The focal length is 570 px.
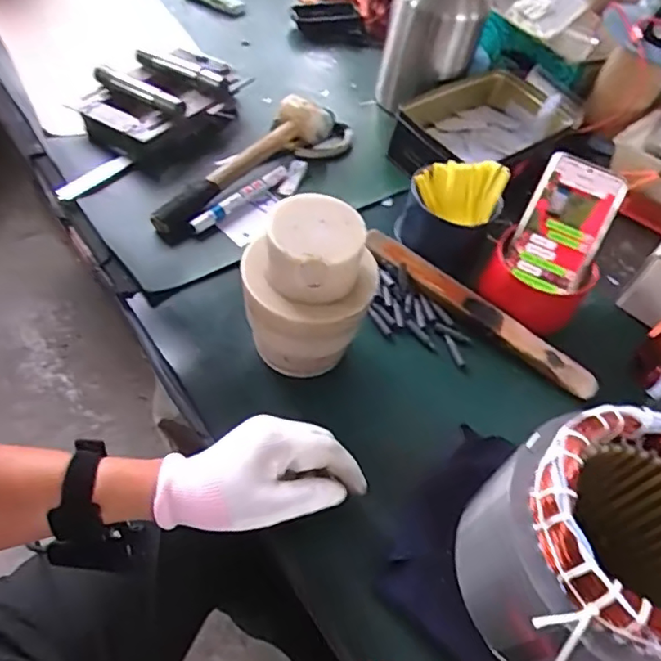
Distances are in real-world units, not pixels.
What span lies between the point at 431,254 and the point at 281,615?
0.562m

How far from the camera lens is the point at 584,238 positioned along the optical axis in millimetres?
596

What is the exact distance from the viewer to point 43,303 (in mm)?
1473

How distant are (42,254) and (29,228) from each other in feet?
0.379

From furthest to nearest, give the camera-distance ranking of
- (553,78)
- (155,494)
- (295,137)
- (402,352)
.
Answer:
1. (553,78)
2. (295,137)
3. (402,352)
4. (155,494)

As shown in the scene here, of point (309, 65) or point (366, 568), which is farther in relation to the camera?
point (309, 65)

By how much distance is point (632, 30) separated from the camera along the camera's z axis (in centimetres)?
74.1

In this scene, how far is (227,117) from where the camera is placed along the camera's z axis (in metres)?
0.782

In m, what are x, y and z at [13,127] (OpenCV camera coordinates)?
(-0.405, -0.259, 0.727)

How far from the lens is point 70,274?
1.480m

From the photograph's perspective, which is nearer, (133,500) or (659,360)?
(133,500)

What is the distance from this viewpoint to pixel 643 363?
0.506m

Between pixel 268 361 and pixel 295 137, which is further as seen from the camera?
pixel 295 137

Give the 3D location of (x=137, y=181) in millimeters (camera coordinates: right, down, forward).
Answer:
(-227, -176, 671)

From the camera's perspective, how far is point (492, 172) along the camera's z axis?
0.631m

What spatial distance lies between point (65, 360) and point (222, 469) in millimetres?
1148

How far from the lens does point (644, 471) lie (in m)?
0.378

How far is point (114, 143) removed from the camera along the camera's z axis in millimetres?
694

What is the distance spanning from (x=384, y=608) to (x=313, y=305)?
23.6cm

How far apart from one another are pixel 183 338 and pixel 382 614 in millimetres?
305

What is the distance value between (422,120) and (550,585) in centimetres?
63.0

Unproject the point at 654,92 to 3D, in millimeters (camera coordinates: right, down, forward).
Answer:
(469, -344, 825)

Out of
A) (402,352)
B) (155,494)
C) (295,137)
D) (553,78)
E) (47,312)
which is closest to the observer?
(155,494)
